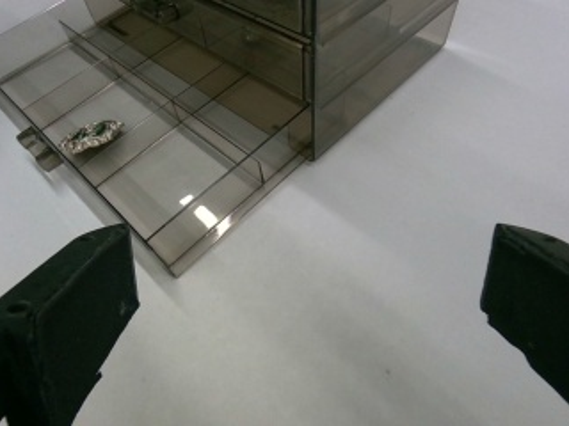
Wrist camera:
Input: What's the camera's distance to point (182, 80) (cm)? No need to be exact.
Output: 26 cm
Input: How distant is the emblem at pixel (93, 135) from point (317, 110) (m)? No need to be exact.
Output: 0.14 m
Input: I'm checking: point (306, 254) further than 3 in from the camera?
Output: yes
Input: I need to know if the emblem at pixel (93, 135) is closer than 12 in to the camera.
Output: yes
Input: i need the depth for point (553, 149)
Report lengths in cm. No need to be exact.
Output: 21 cm
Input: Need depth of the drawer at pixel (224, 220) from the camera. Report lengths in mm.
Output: 195 mm
